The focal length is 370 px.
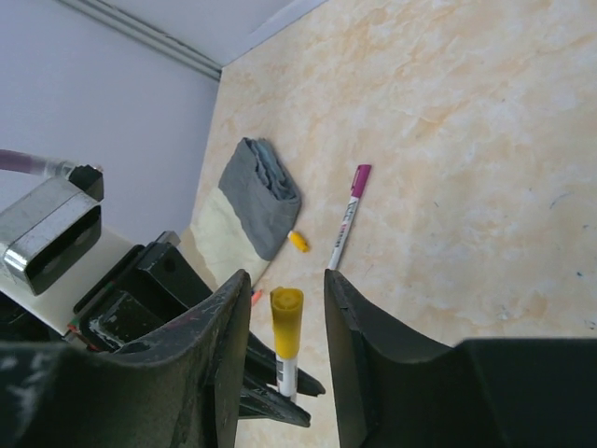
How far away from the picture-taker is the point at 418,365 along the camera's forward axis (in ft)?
0.139

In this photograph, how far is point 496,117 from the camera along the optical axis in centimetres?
33.3

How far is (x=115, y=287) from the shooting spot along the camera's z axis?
7.29 inches

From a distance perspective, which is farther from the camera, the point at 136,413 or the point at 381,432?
the point at 381,432

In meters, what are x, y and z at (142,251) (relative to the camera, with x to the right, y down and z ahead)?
(-0.087, 0.014, 0.203)

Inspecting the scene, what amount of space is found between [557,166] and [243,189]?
16.44 inches

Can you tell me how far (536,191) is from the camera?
0.295 meters

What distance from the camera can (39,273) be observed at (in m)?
0.155

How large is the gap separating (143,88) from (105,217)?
0.297 meters

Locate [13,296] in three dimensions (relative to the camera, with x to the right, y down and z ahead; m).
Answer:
(-0.133, 0.032, 0.169)

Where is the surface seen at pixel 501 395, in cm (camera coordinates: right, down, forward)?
(1.8, 1.5, 3.2)

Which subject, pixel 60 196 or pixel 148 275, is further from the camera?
pixel 148 275

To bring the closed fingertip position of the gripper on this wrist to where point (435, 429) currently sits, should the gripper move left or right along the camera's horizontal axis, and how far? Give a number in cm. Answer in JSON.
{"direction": "right", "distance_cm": 2.1}

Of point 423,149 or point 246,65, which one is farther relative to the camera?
point 246,65

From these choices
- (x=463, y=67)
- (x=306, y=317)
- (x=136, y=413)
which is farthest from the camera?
(x=306, y=317)

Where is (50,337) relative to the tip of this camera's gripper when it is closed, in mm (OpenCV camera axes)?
(-164, 55, 96)

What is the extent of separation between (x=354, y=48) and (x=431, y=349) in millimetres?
516

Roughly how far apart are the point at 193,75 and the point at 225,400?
915mm

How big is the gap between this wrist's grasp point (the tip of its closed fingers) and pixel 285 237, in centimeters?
37.8

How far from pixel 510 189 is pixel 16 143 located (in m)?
0.795

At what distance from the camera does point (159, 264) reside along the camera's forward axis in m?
0.193

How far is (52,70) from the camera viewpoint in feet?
2.289

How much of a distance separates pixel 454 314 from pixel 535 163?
145 mm

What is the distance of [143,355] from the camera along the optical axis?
0.066 meters

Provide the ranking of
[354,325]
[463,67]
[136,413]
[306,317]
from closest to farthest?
[136,413], [354,325], [463,67], [306,317]

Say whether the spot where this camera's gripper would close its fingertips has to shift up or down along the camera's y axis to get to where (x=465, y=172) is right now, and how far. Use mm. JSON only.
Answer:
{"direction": "up", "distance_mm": 72}

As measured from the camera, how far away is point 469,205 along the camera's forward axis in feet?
1.103
